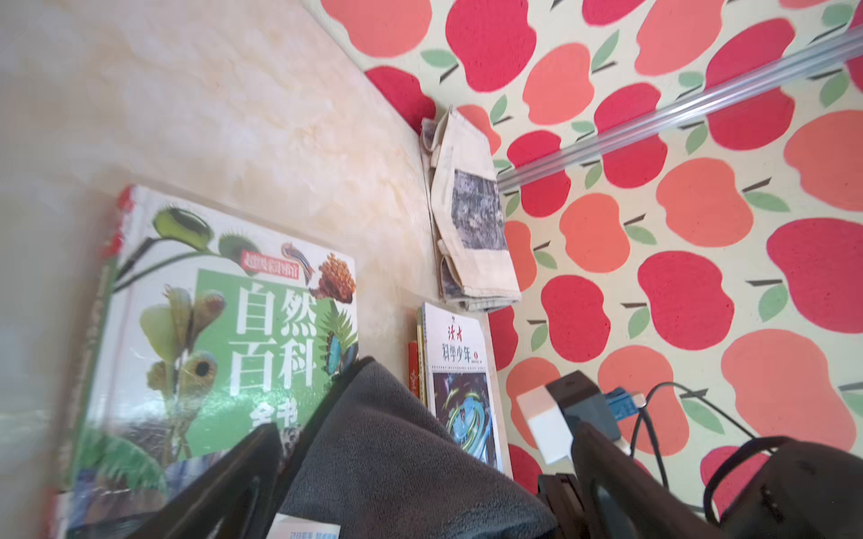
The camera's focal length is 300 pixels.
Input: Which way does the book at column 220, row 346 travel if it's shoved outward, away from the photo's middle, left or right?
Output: left
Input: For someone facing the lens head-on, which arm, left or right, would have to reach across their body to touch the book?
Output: left
